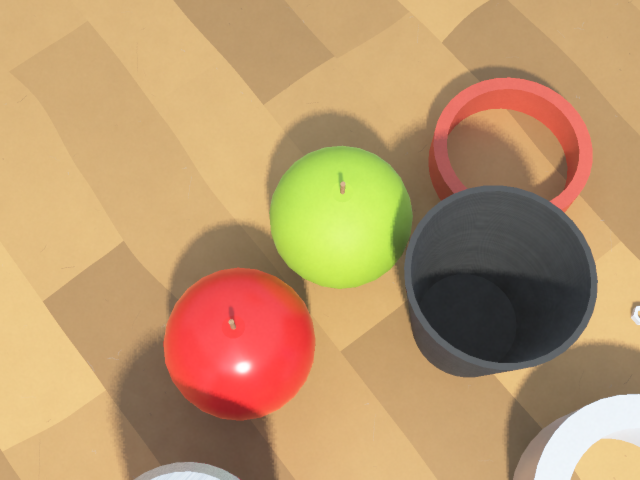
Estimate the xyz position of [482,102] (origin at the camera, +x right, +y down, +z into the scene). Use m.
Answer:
(0.098, -0.083, 0.491)

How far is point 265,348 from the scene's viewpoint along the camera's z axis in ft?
1.26

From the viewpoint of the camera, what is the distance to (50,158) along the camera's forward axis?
19.37 inches

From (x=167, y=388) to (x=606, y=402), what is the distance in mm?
228

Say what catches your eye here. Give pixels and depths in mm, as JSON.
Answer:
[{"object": "cup", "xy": [497, 282], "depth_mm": 458}]

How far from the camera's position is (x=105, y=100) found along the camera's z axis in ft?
1.66

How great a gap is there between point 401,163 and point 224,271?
140mm

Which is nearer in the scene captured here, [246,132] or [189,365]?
[189,365]

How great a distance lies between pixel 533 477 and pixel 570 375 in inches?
3.19

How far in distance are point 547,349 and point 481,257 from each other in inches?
3.26

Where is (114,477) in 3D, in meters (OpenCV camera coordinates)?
(-0.109, 0.125, 0.430)

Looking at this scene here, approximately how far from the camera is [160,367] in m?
0.45

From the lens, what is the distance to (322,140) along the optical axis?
0.50m

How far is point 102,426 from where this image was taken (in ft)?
1.44

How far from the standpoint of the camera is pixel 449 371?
0.43 metres

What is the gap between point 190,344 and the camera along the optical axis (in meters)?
0.39

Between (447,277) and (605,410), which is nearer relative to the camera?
(605,410)
